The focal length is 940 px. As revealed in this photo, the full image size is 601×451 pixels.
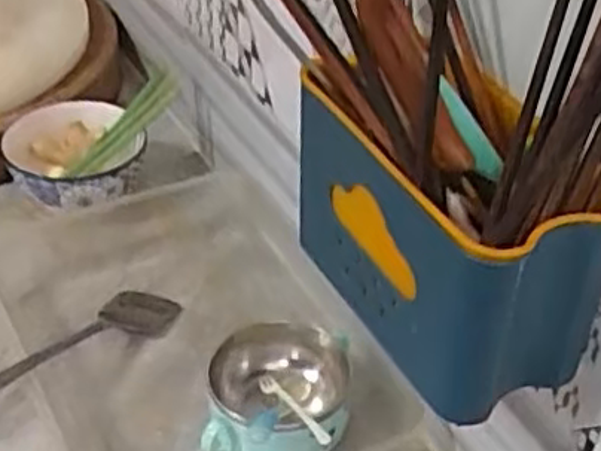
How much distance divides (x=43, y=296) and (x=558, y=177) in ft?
1.843

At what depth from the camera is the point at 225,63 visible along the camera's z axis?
933mm

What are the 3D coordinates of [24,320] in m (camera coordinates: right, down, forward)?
(-0.244, 0.085, 0.844)

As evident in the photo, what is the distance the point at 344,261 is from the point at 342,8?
171 mm

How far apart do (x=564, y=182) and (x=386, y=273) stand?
115 millimetres

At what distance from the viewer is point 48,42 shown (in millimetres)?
1159

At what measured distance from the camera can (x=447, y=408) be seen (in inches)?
19.68

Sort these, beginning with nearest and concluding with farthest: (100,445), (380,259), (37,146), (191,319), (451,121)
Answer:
(451,121)
(380,259)
(100,445)
(191,319)
(37,146)

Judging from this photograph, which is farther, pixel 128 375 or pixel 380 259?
pixel 128 375

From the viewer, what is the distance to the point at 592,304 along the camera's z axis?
48.0 centimetres

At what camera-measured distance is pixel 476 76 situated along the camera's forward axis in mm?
534

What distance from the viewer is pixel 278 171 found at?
892 mm

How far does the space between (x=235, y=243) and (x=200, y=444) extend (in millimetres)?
274

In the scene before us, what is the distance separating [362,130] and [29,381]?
0.385 meters

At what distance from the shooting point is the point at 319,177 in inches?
22.33

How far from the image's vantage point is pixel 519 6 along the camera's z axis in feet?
1.968

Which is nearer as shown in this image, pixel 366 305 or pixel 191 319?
pixel 366 305

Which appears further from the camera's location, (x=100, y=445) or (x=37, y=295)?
(x=37, y=295)

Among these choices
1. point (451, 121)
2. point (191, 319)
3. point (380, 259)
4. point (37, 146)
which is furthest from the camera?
point (37, 146)

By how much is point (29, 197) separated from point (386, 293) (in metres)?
0.548

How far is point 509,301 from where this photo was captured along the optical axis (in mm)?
441

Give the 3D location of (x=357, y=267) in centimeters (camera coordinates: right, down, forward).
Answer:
(3.3, 2.4, 53.6)

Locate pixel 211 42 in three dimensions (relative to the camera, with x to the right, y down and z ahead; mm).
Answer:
(-87, -183, 963)
